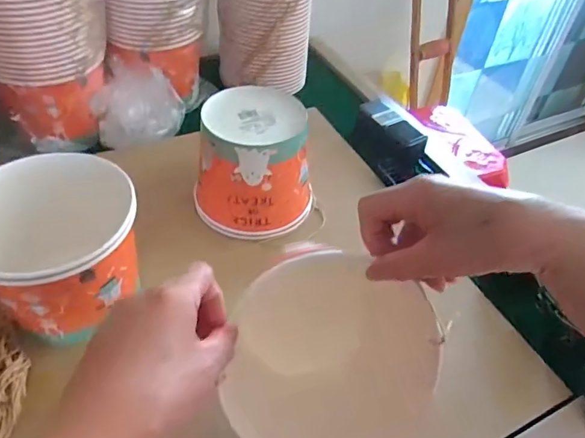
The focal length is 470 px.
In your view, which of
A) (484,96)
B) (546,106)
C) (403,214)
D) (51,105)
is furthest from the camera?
(546,106)

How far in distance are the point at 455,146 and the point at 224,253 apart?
614 mm

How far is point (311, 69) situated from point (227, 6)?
0.242 m

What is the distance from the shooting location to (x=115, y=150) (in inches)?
28.93

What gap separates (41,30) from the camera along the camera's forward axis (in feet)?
1.914

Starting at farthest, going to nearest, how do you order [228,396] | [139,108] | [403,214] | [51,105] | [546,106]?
[546,106] → [139,108] → [51,105] → [228,396] → [403,214]

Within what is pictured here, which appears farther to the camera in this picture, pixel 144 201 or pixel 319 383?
pixel 144 201

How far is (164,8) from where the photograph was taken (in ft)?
2.224

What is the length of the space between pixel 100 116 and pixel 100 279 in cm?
34.7

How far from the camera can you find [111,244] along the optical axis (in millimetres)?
438

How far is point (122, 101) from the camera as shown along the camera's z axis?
711 mm

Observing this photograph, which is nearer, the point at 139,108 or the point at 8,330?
the point at 8,330

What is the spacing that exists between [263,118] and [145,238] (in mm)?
327

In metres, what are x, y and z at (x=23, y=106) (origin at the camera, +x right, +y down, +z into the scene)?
(-0.373, -0.156, 0.657)

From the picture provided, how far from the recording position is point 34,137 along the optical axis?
66.8cm

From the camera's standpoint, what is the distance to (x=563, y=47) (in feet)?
6.373

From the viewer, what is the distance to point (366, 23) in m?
1.295

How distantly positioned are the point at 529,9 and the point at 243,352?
67.91 inches

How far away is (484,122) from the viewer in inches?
73.83

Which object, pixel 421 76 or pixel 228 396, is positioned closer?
pixel 228 396

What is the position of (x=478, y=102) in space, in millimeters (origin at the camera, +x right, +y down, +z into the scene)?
(721, -452, 1779)

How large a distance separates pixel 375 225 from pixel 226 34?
2.002ft

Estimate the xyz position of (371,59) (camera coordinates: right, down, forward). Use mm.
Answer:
(229, -462, 1332)
